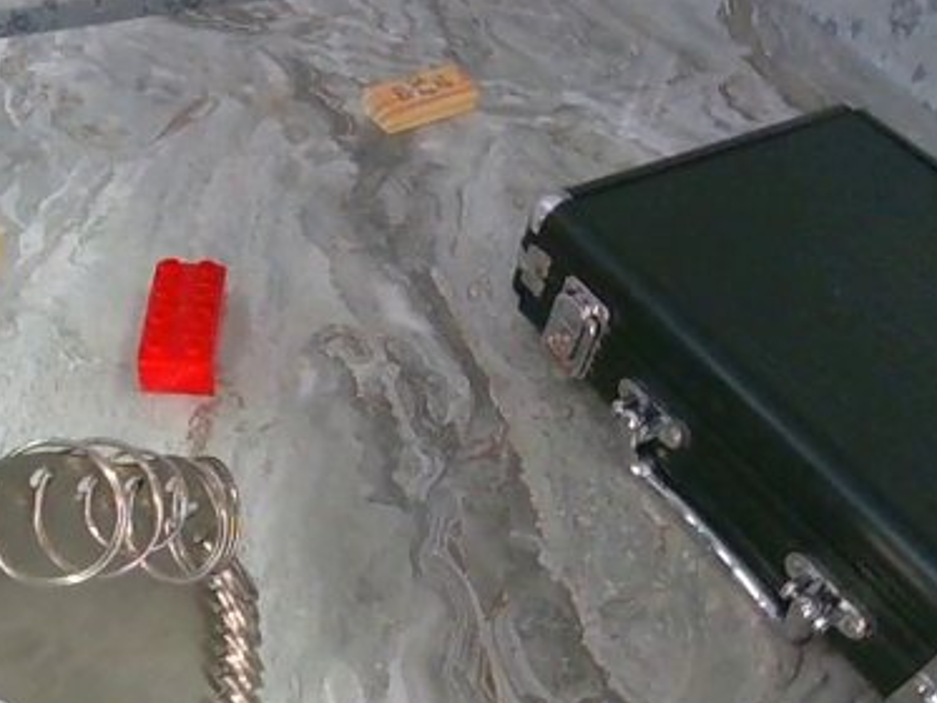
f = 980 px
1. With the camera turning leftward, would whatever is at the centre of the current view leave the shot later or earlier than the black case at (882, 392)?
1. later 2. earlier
1
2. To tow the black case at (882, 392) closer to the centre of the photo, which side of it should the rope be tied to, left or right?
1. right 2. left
2
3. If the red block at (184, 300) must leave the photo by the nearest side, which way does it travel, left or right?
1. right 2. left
2
